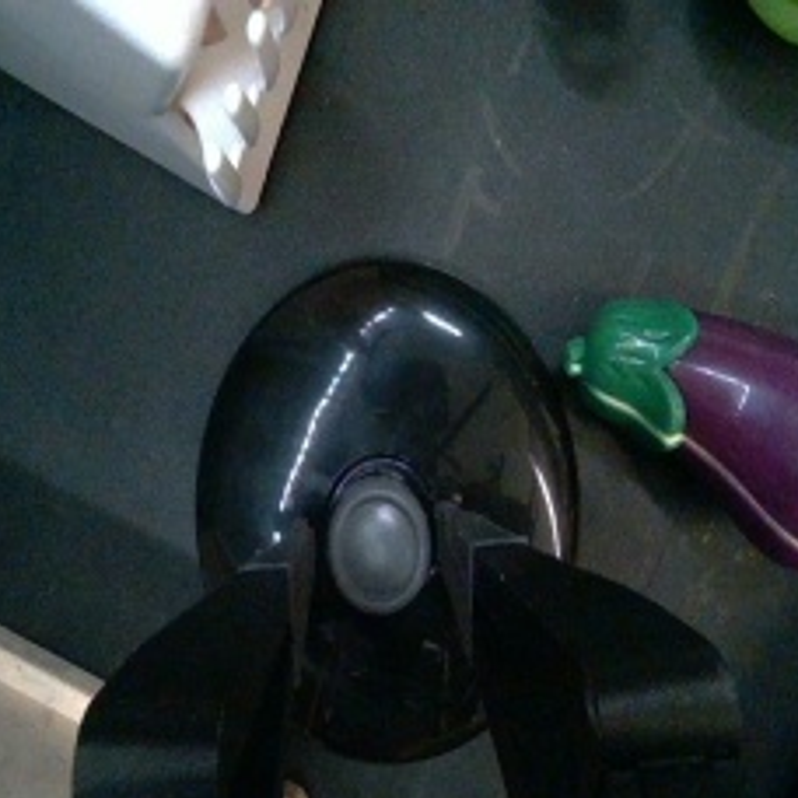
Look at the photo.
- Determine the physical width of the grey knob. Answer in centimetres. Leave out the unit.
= 2.5
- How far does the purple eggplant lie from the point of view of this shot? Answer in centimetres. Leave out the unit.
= 12.8
